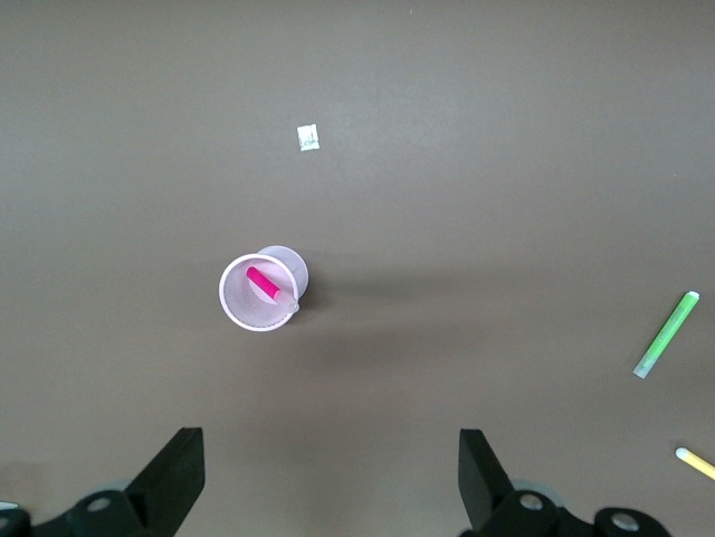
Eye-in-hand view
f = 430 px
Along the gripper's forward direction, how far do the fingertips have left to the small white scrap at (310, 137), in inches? It's 15.7 in.
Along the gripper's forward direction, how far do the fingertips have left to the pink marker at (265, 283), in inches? It's 14.9 in.
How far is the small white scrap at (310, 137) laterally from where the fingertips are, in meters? Something like 0.055 m left.
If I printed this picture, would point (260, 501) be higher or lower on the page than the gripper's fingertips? Point (260, 501) is lower in the picture.
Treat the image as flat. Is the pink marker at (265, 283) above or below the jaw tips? In the image, the pink marker at (265, 283) is above the jaw tips.
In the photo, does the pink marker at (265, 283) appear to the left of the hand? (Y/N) Y
